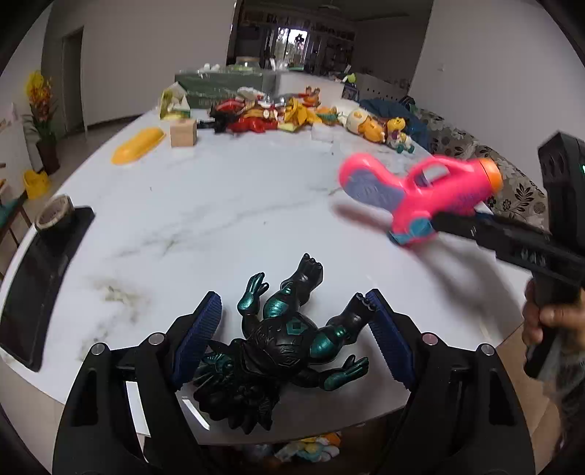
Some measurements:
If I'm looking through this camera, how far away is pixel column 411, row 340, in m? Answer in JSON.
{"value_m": 0.072}
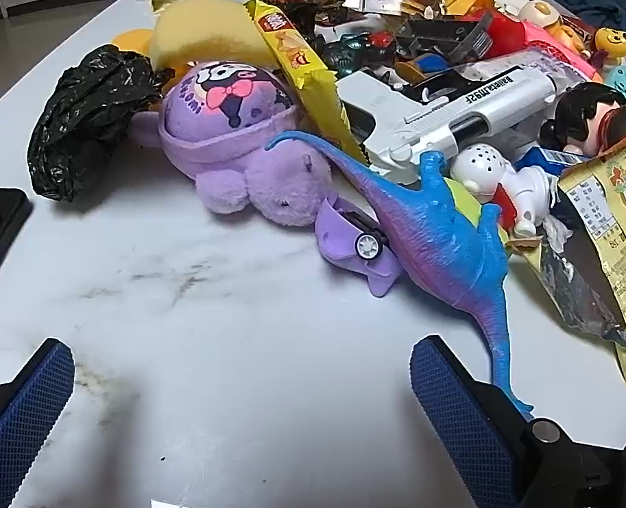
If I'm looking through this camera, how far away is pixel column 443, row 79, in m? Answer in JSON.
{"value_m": 0.216}
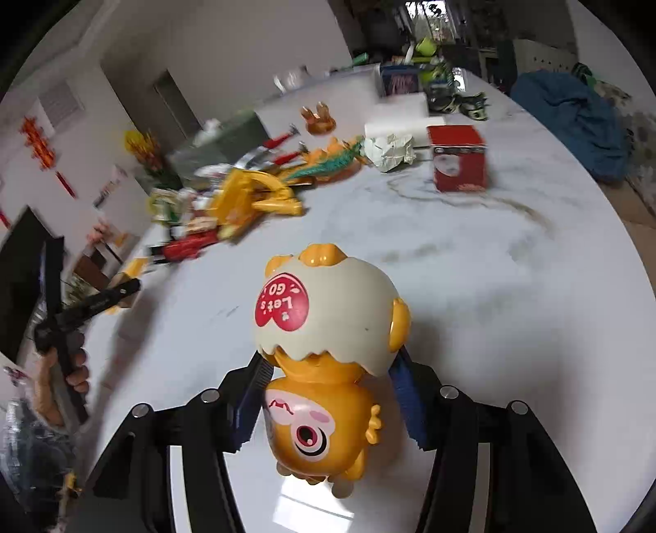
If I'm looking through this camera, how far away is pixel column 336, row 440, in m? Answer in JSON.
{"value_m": 0.073}
